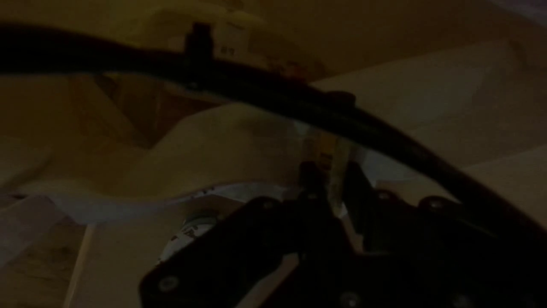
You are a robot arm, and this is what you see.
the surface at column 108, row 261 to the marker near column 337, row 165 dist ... 15.7 inches
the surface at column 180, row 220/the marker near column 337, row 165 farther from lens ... The surface at column 180, row 220
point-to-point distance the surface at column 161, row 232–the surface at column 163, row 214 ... 1.0 inches
